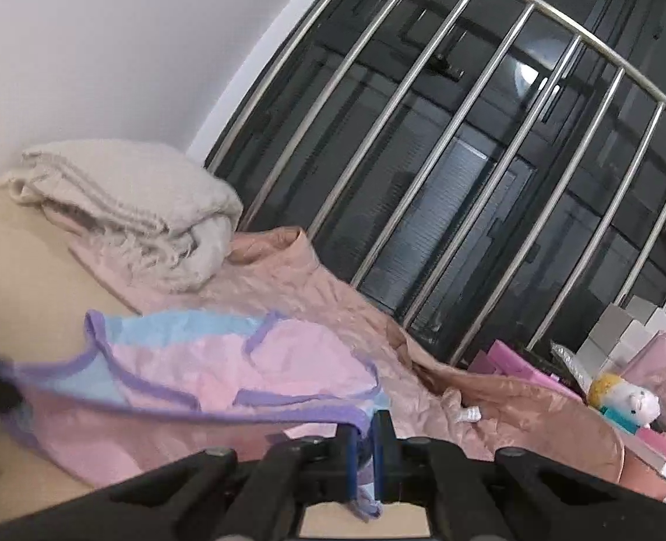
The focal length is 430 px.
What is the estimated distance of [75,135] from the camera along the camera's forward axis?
0.619m

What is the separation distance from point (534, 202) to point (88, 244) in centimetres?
86.8

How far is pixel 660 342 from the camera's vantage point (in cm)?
56.0

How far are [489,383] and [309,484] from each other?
59.2 centimetres

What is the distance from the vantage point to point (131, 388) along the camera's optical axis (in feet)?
0.881

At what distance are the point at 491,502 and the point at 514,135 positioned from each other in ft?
3.052

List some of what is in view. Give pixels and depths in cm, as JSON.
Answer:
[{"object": "small plush toy", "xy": [627, 397], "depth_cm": 45.0}]

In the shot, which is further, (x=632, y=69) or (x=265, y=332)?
(x=632, y=69)

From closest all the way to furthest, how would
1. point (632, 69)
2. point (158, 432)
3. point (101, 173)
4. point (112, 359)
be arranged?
point (158, 432), point (112, 359), point (101, 173), point (632, 69)

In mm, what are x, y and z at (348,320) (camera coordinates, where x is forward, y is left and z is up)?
(832, -29, -96)

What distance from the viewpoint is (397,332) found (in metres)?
0.846

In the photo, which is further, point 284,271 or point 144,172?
point 284,271

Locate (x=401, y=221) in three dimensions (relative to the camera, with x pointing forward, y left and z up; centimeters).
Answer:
(91.2, -14.3, 10.5)

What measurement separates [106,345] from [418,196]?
2.418 feet

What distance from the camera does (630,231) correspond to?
846 millimetres

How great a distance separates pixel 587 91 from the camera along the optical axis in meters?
0.881

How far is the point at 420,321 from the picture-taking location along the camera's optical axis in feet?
3.114

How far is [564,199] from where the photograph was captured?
86.5 centimetres
